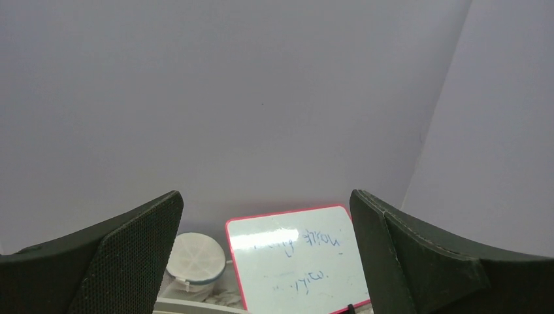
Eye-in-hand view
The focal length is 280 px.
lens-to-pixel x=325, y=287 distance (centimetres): 74.2
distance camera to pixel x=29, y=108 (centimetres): 53.4
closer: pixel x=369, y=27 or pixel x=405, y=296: pixel x=405, y=296
